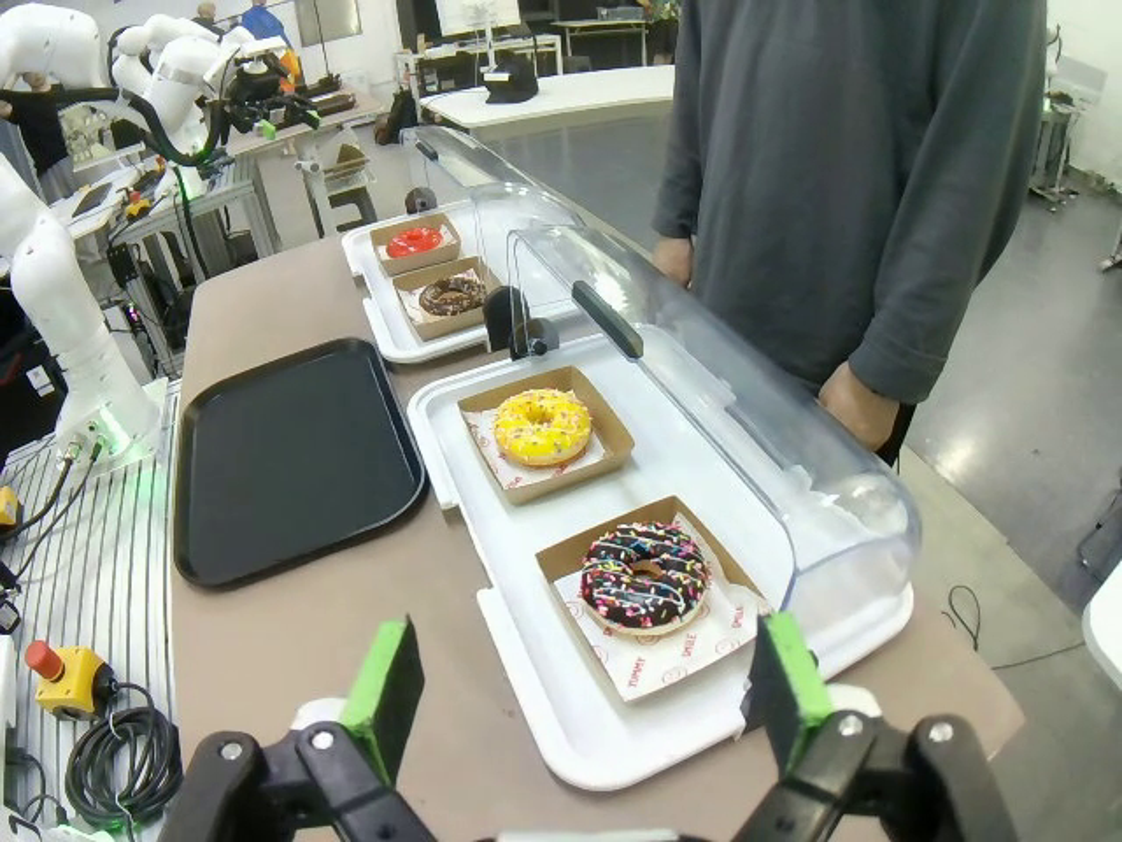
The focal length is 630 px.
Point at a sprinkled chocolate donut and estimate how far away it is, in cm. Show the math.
Pixel: (644, 579)
Opposite edges: (582, 578), (709, 578)
Size in the image = 709 - 582 = 127 px
Real size ~ 9.3 cm
Depth = focal length * real size / size in the image = 630 * 9.3 / 127 = 46.1 cm
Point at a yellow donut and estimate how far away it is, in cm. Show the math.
Pixel: (544, 428)
Opposite edges: (495, 428), (589, 428)
Size in the image = 589 - 495 = 94 px
Real size ~ 8.9 cm
Depth = focal length * real size / size in the image = 630 * 8.9 / 94 = 59.6 cm
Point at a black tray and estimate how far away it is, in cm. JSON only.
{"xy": [302, 463], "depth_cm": 62.4}
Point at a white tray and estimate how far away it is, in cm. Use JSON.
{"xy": [602, 741], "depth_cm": 38.3}
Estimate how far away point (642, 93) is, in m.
1.89
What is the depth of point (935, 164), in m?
0.43
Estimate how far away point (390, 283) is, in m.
0.88
